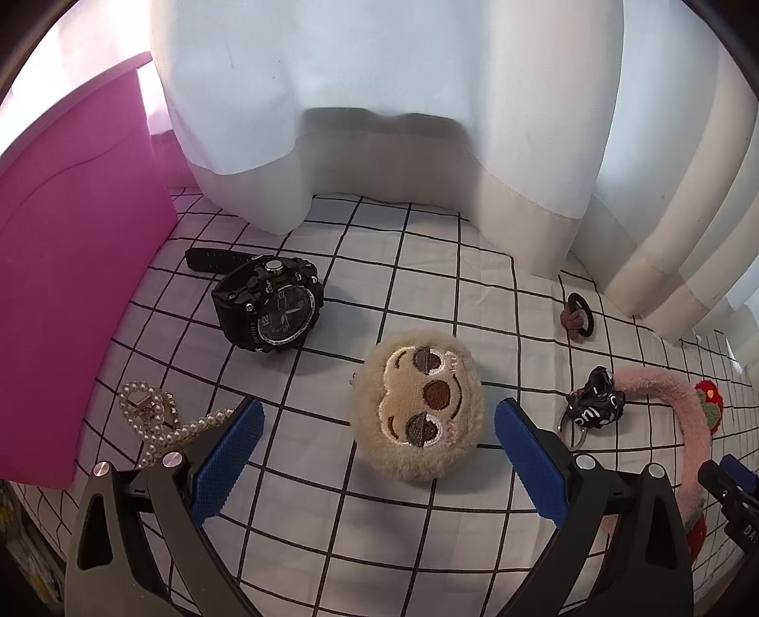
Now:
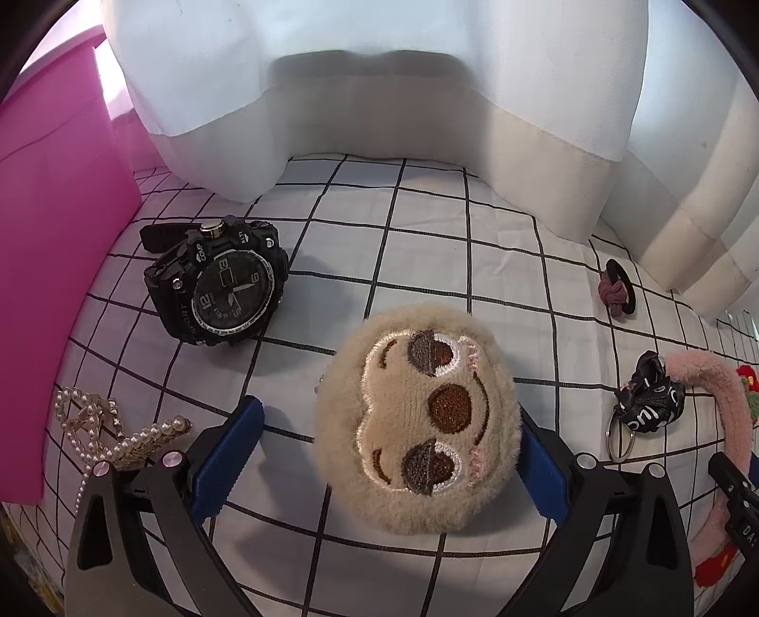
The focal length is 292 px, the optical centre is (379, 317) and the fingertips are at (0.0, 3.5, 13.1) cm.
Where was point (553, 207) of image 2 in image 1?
[526, 252]
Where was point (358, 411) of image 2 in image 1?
[381, 392]
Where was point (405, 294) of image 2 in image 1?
[408, 320]
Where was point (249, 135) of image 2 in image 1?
[285, 180]
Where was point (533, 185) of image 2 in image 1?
[511, 235]
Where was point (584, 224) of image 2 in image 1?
[551, 266]
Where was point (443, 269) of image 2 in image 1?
[436, 300]
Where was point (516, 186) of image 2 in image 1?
[498, 233]
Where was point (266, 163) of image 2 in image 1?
[297, 205]
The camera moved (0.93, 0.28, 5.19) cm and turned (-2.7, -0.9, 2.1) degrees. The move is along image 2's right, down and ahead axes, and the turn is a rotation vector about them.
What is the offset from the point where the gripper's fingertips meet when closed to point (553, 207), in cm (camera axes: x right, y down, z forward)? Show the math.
Same point in image 1: (526, 252)
Lens distortion: too large to triangulate
Depth ≈ 14.8 cm
Right of the camera ≈ 10.8 cm
Down from the camera ≈ -6.8 cm
From the fingertips = (right, down, depth) - fingertips = (10.8, -6.8, 14.8) - (0.0, 3.5, 13.1) = (10.8, -10.3, 1.7) cm
Between the fingers? no
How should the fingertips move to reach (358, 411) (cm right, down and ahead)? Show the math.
Same point in image 1: (381, 392)
Lens distortion: small
Without the rotation = (381, 392) rotated by (2.7, 0.9, -2.1) degrees = (388, 377)
Parallax in y = 377 - 411 = -34 px
Pixels from centre = 377 - 317 = 60 px
Depth = (focal length · move down - pixels from centre · move ahead) / parallax = (292 · 0.28 - 60 · 5.19) / (-34) = (81.76 - 311.4) / (-34) = -229.64 / (-34) = 6.8 cm
Right of the camera = (x - centre x) · depth / focal length = (358 - 379) · 6.8 / 292 = -0.5 cm
Down from the camera = (y - centre y) · depth / focal length = (411 - 317) · 6.8 / 292 = 2.2 cm
From the fingertips = (right, down, depth) - fingertips = (-0.5, 2.2, 6.8) - (0.0, 3.5, 13.1) = (-0.5, -1.3, -6.3) cm
Between the fingers? no
